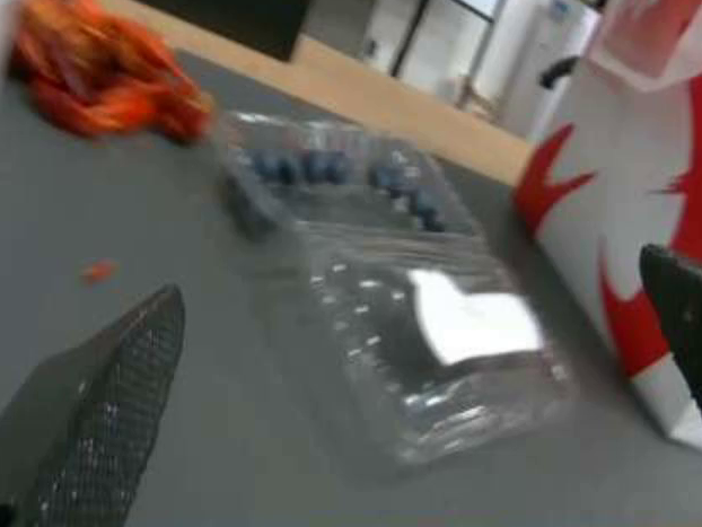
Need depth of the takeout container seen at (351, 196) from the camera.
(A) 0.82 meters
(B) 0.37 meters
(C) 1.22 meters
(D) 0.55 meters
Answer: B
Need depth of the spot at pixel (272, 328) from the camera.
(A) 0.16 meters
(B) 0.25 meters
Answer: B
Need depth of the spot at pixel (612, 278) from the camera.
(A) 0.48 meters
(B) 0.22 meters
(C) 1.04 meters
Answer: A
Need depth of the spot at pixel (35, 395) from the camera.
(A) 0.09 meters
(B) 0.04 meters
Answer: A
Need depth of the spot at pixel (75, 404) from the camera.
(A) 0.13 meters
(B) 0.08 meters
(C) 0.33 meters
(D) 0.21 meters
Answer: B
